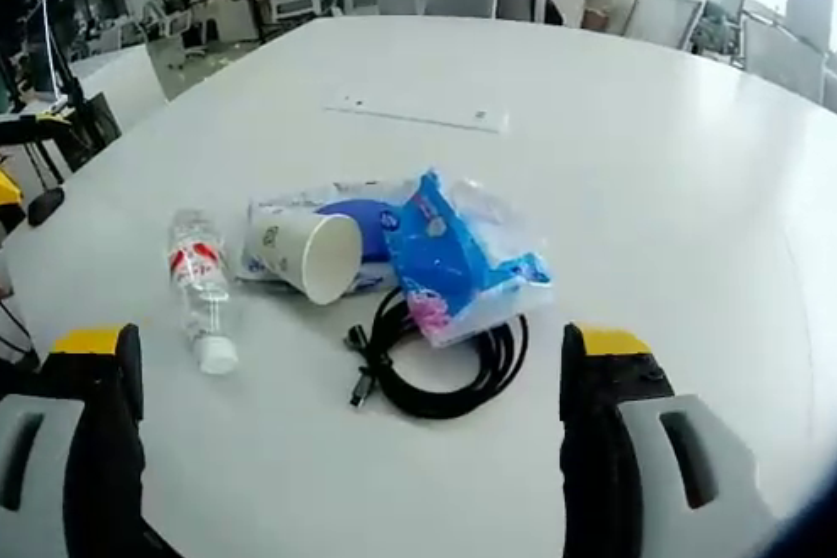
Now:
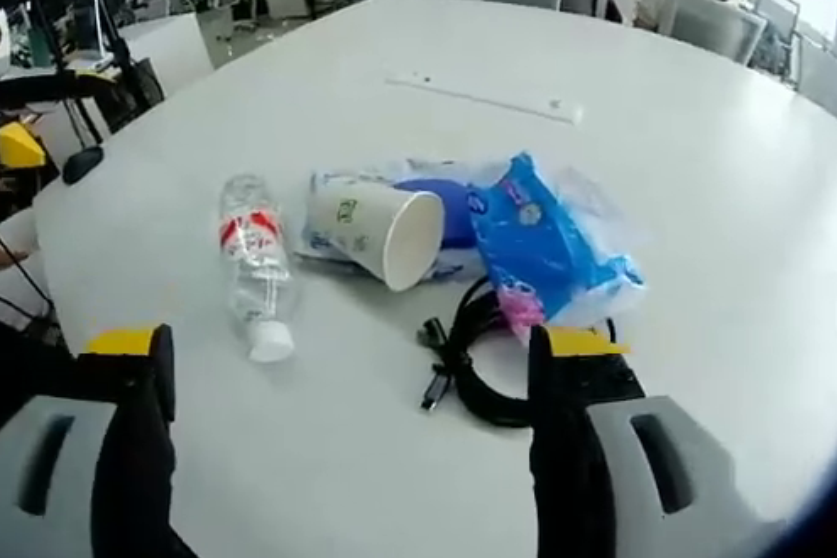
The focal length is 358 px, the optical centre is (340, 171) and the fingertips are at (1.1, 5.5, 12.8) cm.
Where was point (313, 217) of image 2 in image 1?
[249, 243]
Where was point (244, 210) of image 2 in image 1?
[188, 241]
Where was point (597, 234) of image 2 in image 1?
[492, 240]
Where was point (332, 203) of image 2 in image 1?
[261, 231]
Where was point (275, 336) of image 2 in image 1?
[220, 350]
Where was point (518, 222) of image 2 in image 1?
[426, 234]
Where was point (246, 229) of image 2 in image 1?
[190, 258]
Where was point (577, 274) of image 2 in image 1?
[473, 279]
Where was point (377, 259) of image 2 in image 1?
[298, 278]
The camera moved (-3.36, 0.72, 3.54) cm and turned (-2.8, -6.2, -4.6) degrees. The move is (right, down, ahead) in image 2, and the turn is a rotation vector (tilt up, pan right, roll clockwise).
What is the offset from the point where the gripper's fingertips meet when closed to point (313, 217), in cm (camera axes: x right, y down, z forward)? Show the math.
In image 1: (249, 243)
Lens distortion: too large to triangulate
Estimated depth ≈ 29.0 cm
Right of the camera = (x - centre x) · depth / focal length = (313 - 340) · 29.0 / 358 = -2.2 cm
Down from the camera = (y - centre y) · depth / focal length = (217 - 171) · 29.0 / 358 = 3.7 cm
Offset = (right, down, depth) - fingertips = (-2.2, 3.7, 29.0) - (1.1, 5.5, 12.8) = (-3.3, -1.8, 16.2) cm
Between the fingers? no
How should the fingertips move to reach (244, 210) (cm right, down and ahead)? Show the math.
In image 1: (188, 241)
Lens distortion: too large to triangulate
Estimated depth ≈ 30.3 cm
Right of the camera ≈ -8.4 cm
Down from the camera ≈ 3.4 cm
Offset = (right, down, depth) - fingertips = (-8.4, 3.4, 30.3) - (1.1, 5.5, 12.8) = (-9.5, -2.1, 17.5) cm
Between the fingers? no
